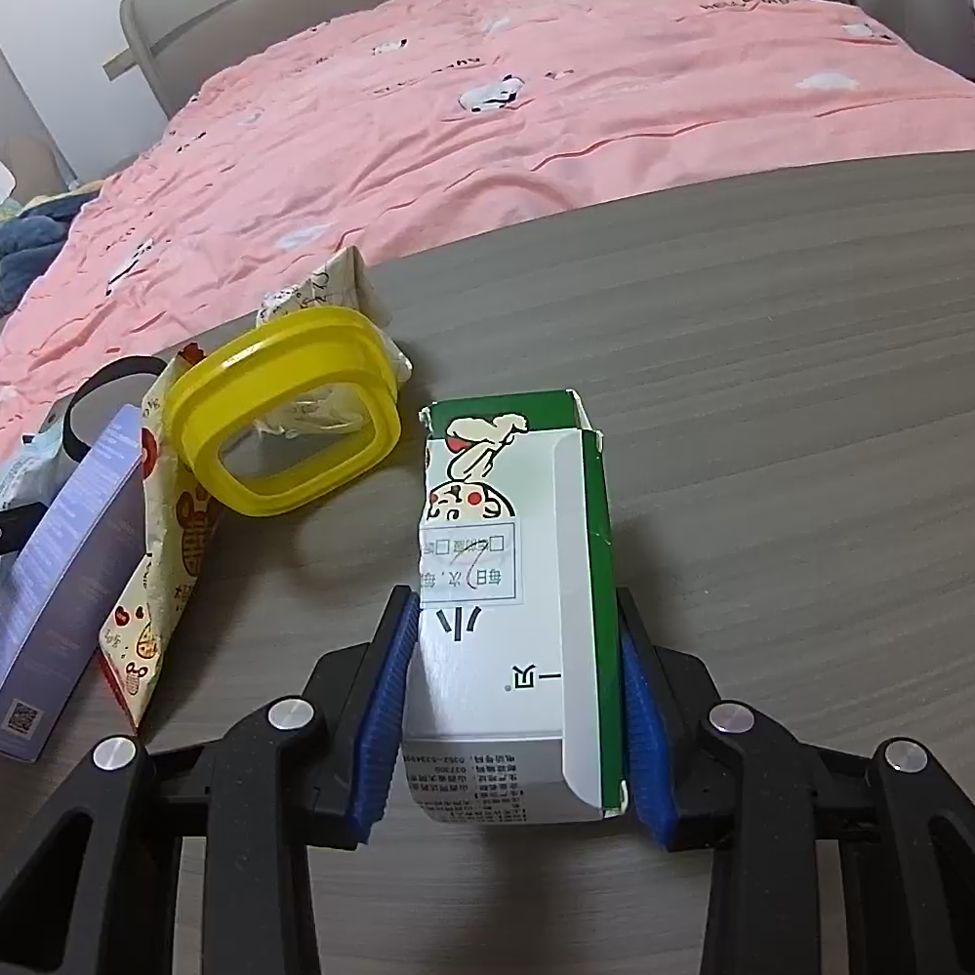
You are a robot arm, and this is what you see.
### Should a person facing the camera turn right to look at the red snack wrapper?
yes

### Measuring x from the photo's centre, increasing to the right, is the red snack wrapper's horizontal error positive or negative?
negative

